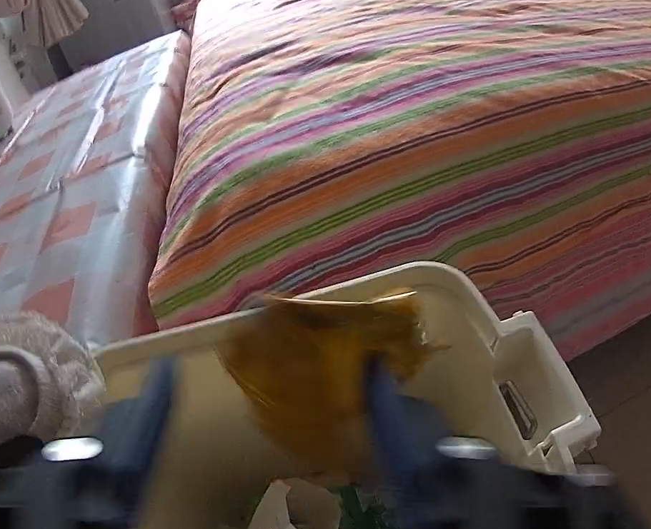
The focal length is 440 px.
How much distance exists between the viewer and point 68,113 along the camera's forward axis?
62.1cm

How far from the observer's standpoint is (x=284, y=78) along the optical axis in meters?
0.44

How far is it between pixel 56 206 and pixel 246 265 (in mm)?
226

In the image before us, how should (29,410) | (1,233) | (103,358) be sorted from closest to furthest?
(29,410), (103,358), (1,233)

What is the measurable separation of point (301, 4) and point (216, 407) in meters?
0.77

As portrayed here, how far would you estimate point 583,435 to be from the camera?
0.447ft

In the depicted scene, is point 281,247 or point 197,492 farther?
point 281,247

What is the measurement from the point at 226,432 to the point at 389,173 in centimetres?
20.6

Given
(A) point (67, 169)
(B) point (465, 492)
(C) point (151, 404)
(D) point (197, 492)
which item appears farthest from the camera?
(A) point (67, 169)

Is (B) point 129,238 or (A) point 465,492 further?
(B) point 129,238

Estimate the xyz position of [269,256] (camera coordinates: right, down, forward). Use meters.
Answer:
(-0.040, -0.006, 0.313)

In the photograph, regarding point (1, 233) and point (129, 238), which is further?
point (1, 233)

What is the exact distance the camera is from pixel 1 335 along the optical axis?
0.434ft

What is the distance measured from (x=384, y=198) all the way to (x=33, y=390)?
0.26 m

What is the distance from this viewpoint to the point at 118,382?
212mm

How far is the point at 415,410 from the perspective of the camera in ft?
0.30

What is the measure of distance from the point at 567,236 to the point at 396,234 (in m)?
0.18

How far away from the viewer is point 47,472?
0.06 meters

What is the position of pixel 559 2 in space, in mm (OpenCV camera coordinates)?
(386, -403, 531)

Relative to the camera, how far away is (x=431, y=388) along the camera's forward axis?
0.24 meters

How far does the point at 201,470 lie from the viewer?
242mm

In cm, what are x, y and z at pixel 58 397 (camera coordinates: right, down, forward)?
(-8.8, 4.6, 12.3)

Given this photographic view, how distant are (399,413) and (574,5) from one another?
2.360 feet
